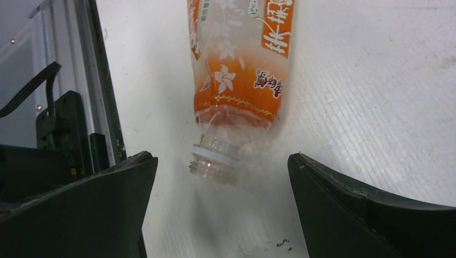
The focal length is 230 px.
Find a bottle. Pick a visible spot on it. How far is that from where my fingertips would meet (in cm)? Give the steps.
Where the fingertips would meet: at (221, 157), depth ≈ 14.9 cm
Bottle: at (240, 29), depth ≈ 14.1 cm
Ahead = object depth - fingertip depth = 14.1 - 14.9 = -0.8 cm
Right of the fingertips ≈ 1.1 cm
Down from the fingertips ≈ -7.8 cm
Total distance = √(ahead² + right² + down²) = √((-0.8)² + 1.1² + (-7.8)²) = 7.9 cm
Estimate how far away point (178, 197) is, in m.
0.183
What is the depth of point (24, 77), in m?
0.334
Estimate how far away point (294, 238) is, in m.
0.142
